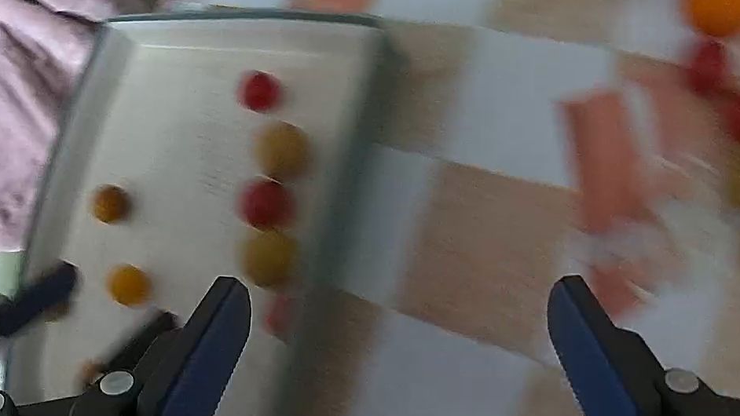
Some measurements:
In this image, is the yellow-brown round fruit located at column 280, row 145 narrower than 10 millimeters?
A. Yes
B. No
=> B. No
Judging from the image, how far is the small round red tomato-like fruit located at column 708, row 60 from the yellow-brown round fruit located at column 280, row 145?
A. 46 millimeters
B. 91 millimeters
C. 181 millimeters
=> C. 181 millimeters
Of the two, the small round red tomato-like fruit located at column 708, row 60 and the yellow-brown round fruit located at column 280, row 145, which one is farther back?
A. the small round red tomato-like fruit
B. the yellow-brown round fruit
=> B. the yellow-brown round fruit
